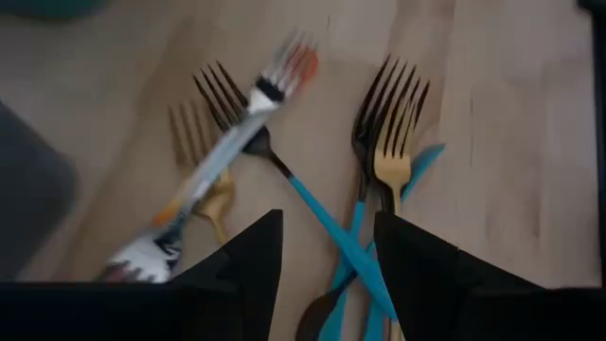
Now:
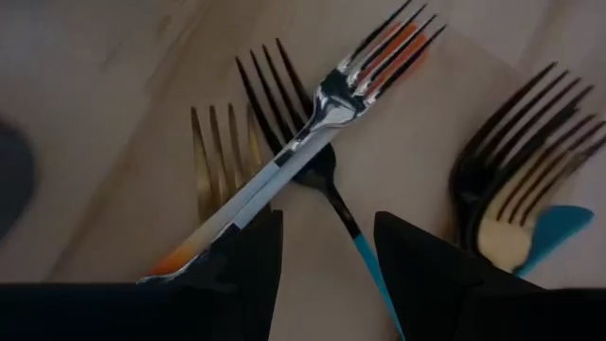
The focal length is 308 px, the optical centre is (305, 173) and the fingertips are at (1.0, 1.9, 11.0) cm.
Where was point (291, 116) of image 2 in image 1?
[233, 109]
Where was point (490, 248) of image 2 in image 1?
[384, 175]
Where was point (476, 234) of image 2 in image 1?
[373, 168]
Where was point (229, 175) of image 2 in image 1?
[197, 147]
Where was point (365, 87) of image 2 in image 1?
[280, 84]
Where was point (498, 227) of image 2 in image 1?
[386, 162]
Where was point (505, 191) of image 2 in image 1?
[382, 137]
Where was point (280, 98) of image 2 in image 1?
[225, 99]
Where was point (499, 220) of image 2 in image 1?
[385, 157]
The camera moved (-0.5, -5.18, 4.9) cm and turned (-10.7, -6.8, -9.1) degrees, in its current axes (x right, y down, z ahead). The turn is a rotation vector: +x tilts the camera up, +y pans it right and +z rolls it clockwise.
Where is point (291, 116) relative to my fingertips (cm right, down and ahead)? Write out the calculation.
Same point in image 1: (233, 109)
Lens distortion: small
Corrected for the turn = (233, 109) rotated by (10.7, 6.8, 9.1) degrees = (284, 39)
Parallax in y = 39 - 116 = -77 px
Pixels from centre = 39 - 173 = -134 px
Depth = (focal length * move down - pixels from centre * move ahead) / parallax = (308 * (-5.18) - (-134) * 4.9) / (-77) = (-1595.44 - (-656.6)) / (-77) = -938.84 / (-77) = 12.2 cm
Right of the camera = (x - centre x) * depth / focal length = (291 - 305) * 12.2 / 308 = -0.6 cm
Down from the camera = (y - centre y) * depth / focal length = (116 - 173) * 12.2 / 308 = -2.3 cm
From the fingertips = (right, down, depth) - fingertips = (-0.6, -2.3, 12.2) - (1.0, 1.9, 11.0) = (-1.6, -4.2, 1.2) cm
Between the fingers? no
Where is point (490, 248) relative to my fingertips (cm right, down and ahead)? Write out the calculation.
Same point in image 1: (384, 175)
Lens distortion: small
Corrected for the turn = (384, 175) rotated by (10.7, 6.8, 9.1) degrees = (429, 132)
Parallax in y = 132 - 248 = -116 px
Pixels from centre = 132 - 173 = -41 px
Depth = (focal length * move down - pixels from centre * move ahead) / parallax = (308 * (-5.18) - (-41) * 4.9) / (-116) = (-1595.44 - (-200.9)) / (-116) = -1394.54 / (-116) = 12.0 cm
Right of the camera = (x - centre x) * depth / focal length = (490 - 305) * 12.0 / 308 = 7.2 cm
Down from the camera = (y - centre y) * depth / focal length = (248 - 173) * 12.0 / 308 = 2.9 cm
From the fingertips = (right, down, depth) - fingertips = (7.2, 2.9, 12.0) - (1.0, 1.9, 11.0) = (6.2, 1.0, 1.0) cm
Between the fingers? no
